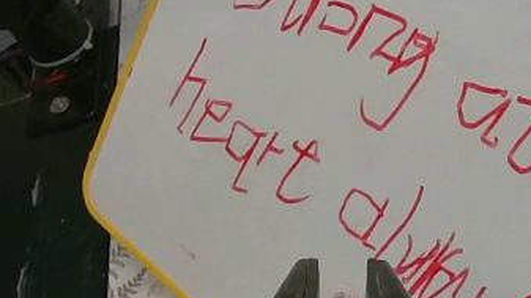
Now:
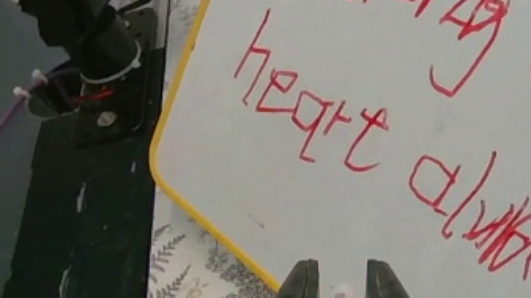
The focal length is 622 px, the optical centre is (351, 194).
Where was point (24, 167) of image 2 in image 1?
out of view
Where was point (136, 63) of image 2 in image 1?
[88, 44]
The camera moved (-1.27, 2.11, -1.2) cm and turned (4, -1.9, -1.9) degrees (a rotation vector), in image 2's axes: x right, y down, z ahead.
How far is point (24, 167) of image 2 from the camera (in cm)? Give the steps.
Same point in image 1: out of view, so can't triangulate
Estimated depth ≈ 57.4 cm
